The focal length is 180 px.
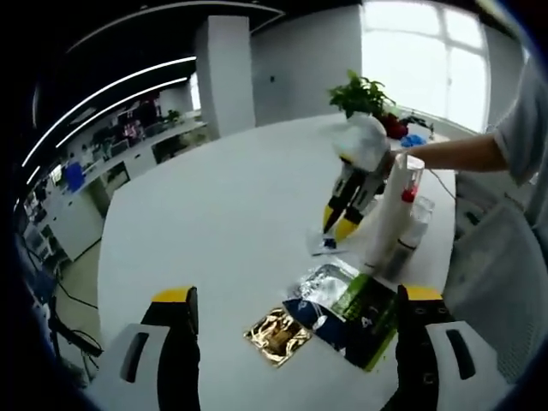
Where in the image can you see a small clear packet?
(324, 246)

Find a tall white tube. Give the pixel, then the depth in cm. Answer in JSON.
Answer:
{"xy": [386, 214], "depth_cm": 16.8}

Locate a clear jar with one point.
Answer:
[418, 227]

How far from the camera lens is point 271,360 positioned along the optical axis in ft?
0.529

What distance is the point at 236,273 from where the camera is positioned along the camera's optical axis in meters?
0.267

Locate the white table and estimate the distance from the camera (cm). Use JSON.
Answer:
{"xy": [214, 223], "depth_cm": 36.4}

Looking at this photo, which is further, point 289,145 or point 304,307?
point 289,145

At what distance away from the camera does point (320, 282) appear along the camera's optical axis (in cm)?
24.6

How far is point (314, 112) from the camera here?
8.061ft

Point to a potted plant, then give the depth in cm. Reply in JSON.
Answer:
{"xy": [364, 94], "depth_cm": 80.5}

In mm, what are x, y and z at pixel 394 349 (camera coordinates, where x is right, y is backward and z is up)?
(129, -150, -173)

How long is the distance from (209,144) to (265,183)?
0.671m

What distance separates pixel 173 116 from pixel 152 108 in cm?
121.5

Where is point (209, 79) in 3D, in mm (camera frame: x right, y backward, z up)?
(-1119, -1796, 1798)

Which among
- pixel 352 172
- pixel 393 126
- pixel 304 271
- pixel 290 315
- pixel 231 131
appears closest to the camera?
pixel 290 315

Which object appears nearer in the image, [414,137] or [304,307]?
[304,307]

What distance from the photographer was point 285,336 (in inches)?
7.31

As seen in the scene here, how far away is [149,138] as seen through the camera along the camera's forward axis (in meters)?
2.153

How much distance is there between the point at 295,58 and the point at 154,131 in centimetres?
267.7

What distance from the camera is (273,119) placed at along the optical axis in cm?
295.3

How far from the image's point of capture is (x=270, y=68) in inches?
92.37

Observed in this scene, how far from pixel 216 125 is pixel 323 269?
2.649 metres
